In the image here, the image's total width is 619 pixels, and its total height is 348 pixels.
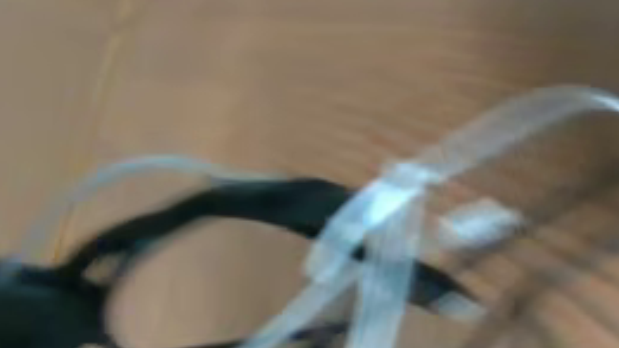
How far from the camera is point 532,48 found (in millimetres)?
363

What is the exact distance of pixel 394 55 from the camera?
0.47 m

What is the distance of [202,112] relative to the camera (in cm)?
71.1

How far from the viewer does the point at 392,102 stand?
0.46 meters

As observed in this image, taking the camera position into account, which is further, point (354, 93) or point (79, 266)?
point (354, 93)

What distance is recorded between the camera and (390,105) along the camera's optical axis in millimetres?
458

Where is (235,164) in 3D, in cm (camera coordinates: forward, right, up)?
(62.5, -5.5, 0.7)

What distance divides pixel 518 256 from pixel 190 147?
0.43m

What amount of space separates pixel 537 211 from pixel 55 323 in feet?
0.68

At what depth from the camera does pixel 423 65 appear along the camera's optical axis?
43.9 cm

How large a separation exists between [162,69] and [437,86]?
1.533ft

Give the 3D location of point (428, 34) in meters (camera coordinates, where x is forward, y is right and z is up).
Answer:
(0.441, 0.069, 0.080)

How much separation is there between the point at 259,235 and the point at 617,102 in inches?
12.15

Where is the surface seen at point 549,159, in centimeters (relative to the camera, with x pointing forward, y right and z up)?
(33.6, 10.8, 0.7)

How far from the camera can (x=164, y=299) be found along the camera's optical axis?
68.6 cm

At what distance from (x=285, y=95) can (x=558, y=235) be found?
0.966 ft

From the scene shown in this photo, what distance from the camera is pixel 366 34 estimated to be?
0.50 metres

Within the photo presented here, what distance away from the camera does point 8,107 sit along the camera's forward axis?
952mm

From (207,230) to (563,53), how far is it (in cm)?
37.0
